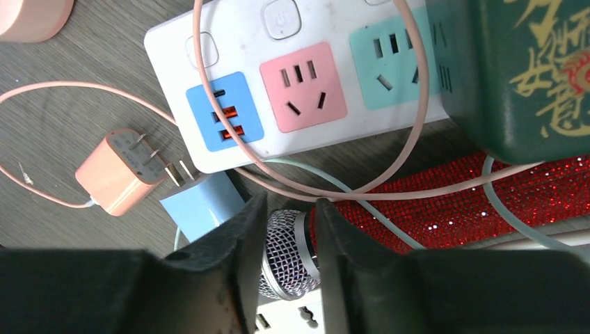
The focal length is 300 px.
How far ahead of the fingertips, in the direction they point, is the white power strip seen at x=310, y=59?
4 cm

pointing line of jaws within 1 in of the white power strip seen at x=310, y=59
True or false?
False

